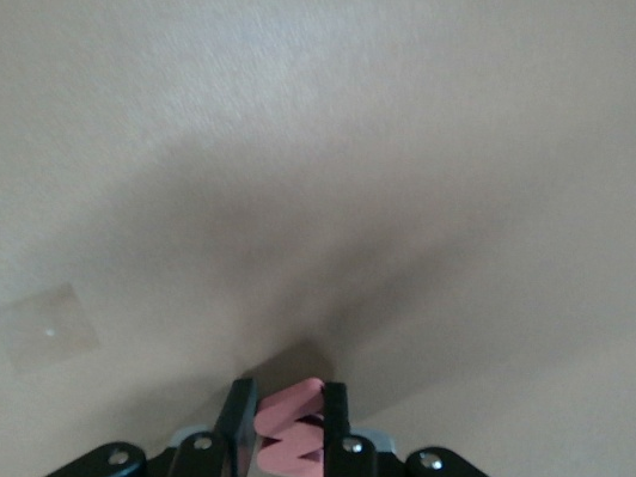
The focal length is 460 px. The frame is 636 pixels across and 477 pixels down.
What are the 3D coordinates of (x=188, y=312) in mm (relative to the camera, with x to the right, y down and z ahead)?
(-43, 25, 155)

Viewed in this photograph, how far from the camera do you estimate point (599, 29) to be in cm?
14.3

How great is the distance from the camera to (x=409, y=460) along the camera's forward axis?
0.109m

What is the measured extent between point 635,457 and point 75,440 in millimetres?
204

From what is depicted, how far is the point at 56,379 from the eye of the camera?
0.157 metres

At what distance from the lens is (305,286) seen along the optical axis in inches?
6.08

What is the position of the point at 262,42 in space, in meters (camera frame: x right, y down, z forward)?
(-0.017, -0.060, 0.141)

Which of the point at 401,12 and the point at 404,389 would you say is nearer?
the point at 401,12

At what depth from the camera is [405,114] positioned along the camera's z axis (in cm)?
14.6

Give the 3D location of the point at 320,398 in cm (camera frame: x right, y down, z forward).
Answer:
(0.1, 5.2, 14.9)

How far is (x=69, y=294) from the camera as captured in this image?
15.2 cm

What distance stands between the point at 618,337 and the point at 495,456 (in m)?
0.061

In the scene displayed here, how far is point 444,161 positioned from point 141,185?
0.097 metres

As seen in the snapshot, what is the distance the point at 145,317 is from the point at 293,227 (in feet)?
0.191

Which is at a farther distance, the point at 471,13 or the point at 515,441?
the point at 515,441

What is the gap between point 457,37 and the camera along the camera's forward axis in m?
0.142

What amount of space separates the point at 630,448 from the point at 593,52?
0.143 meters

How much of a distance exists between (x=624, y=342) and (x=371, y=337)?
9.1cm

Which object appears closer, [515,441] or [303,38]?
[303,38]

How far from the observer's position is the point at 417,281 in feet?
0.510

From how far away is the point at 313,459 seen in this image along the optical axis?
15.0cm
